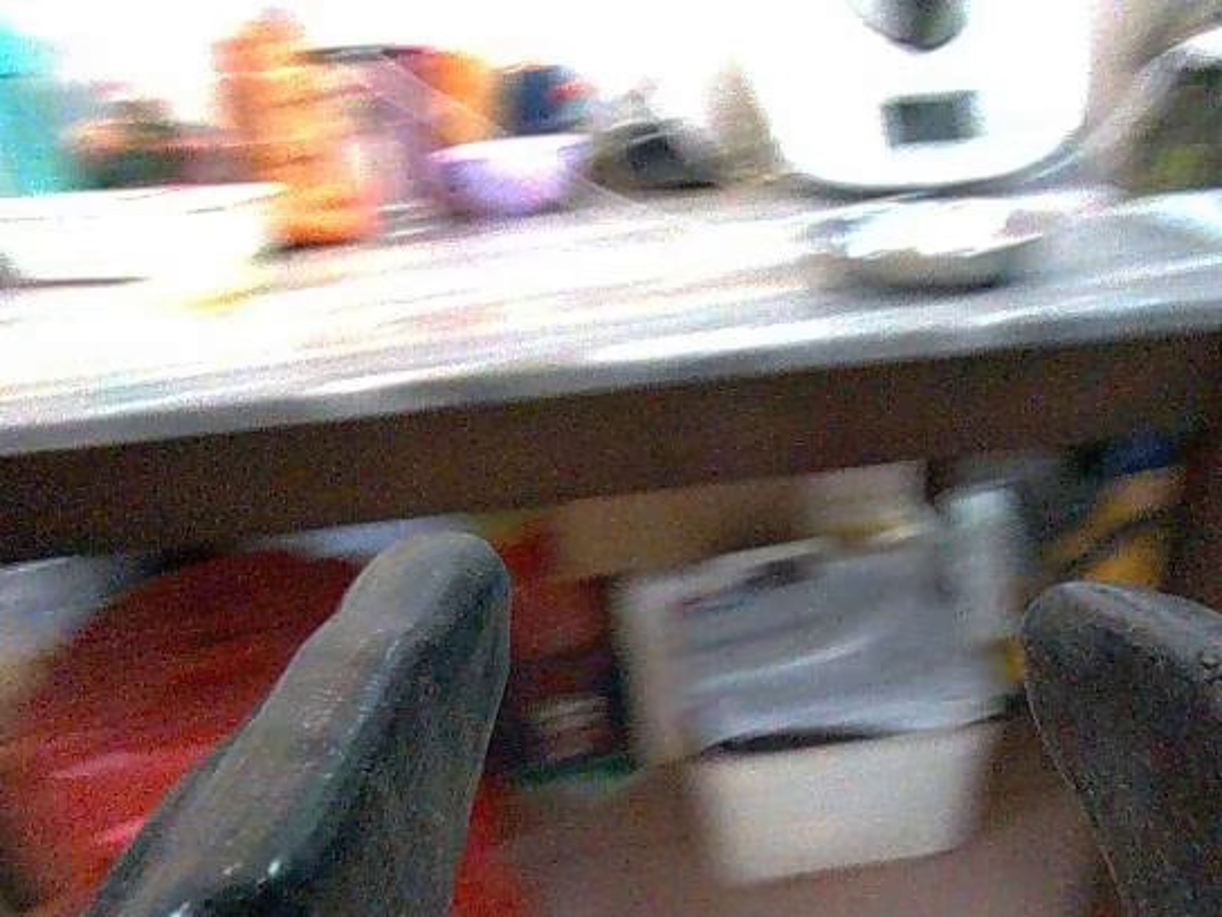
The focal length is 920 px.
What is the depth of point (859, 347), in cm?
50.4
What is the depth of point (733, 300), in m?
0.580
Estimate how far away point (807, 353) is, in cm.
50.2
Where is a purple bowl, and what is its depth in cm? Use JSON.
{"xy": [506, 178], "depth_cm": 90.3}
